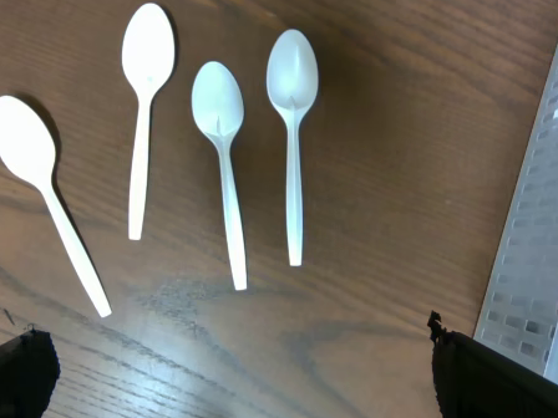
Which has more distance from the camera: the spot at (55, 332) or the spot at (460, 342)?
The spot at (55, 332)

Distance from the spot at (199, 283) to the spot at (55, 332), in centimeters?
Roughly 10.7 cm

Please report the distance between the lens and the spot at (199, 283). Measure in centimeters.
Roughly 28.4 cm

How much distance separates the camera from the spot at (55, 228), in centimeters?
Roughly 27.3 cm

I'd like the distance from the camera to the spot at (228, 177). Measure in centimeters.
Roughly 29.0 cm

